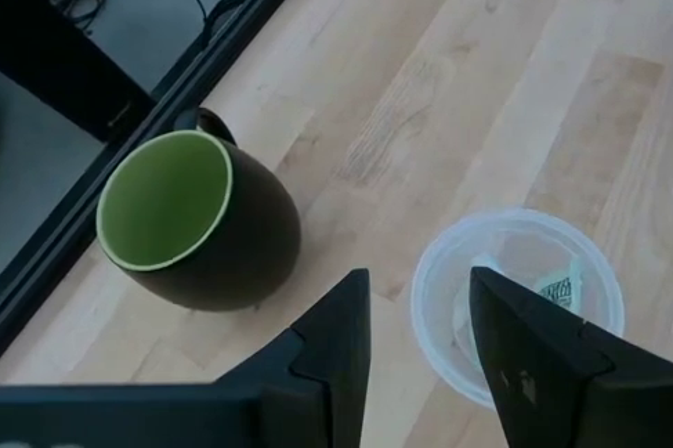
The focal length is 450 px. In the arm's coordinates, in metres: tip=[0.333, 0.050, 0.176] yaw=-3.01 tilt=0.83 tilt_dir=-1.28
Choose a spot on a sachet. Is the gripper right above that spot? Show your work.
Sachet: pixel (561, 286)
Going straight down, the gripper lands at: (440, 359)
Gap right in the image: about 0.069 m
Gap up in the image: about 0.038 m
Image right, in the arm's axes = (cos(yaw), sin(yaw)) = (cos(-3.01), sin(-3.01)) = (-0.991, -0.131)
Image up, in the arm's axes = (-sin(yaw), cos(yaw)) = (0.131, -0.991)
Move = gap right * image right + gap up * image up = 0.069 * (-0.991, -0.131) + 0.038 * (0.131, -0.991) = (-0.063, -0.047) m
New position = tip + move = (0.333, 0.050) + (-0.063, -0.047) = (0.270, 0.003) m
Distance to move = sqrt((-0.063)^2 + (-0.047)^2) = 0.079 m
Lined up (within 0.02 m)? 0.079 >= 0.02, so no
